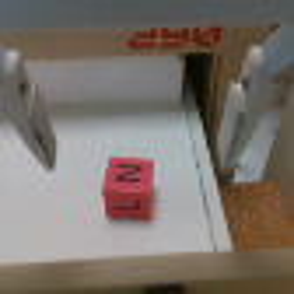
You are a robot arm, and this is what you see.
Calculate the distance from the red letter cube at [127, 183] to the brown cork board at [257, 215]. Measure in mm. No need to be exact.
About 213 mm

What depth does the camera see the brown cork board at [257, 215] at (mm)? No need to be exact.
About 431 mm

